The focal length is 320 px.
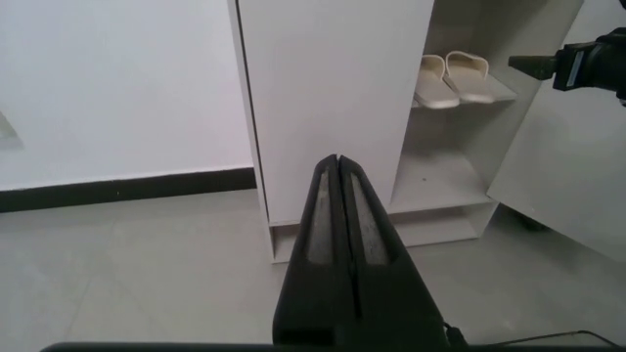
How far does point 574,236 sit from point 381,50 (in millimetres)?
415

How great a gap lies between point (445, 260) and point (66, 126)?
741mm

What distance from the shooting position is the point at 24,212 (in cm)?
66.1

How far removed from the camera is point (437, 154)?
24.15 inches

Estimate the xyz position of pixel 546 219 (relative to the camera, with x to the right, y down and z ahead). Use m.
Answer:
(0.369, 0.063, 0.494)

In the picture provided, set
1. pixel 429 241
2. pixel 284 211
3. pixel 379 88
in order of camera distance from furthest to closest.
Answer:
pixel 429 241
pixel 284 211
pixel 379 88

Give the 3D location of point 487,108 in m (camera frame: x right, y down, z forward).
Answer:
(0.297, -0.120, 0.532)

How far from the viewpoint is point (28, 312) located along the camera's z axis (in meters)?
0.52

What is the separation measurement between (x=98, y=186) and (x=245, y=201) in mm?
299

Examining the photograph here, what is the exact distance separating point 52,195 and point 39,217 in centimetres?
5.8

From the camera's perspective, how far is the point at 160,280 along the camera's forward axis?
0.56 m

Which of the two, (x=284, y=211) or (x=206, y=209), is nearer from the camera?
(x=284, y=211)

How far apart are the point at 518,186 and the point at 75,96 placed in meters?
0.75

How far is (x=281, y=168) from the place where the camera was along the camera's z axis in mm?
433

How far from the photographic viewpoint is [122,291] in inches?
21.58

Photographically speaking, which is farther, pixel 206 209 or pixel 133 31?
pixel 206 209

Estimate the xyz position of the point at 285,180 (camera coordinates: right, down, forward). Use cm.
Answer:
(-3.6, 0.1, 44.7)

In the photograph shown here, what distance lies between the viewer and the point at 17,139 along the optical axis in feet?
1.89

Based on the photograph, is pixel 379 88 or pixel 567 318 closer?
pixel 379 88

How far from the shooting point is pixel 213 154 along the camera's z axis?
2.144 feet

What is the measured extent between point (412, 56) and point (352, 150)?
13.7 centimetres

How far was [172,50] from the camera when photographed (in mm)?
523

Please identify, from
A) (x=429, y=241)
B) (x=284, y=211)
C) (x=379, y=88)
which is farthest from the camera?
(x=429, y=241)
